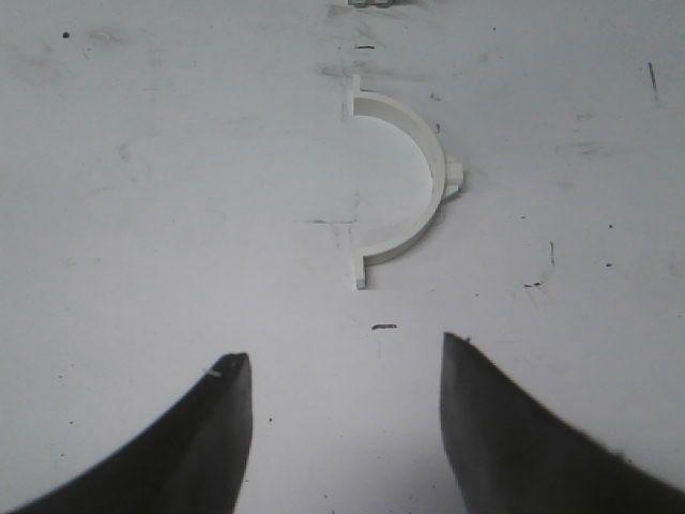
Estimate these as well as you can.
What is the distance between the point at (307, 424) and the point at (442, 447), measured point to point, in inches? 3.1
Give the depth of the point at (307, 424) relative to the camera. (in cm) 31.0
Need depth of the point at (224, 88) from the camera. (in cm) 39.3
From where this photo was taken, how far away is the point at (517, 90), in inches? 15.2
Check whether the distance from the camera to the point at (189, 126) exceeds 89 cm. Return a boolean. false
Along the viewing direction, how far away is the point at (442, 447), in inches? 12.0
